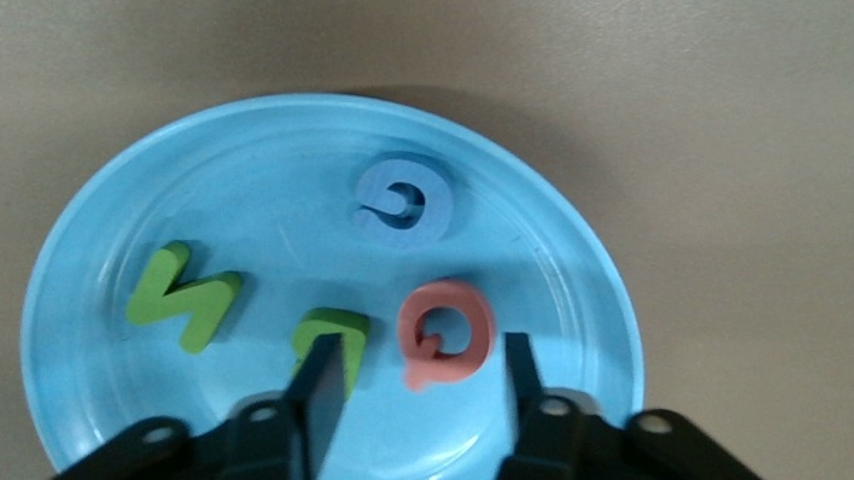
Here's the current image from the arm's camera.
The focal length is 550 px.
fingertips to the blue plate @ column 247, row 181 along approach axis = 1.9 cm
vertical error from the tool axis to the blue plate, wrist view = up 5.2 cm
the blue plate L/R of the jaws = left
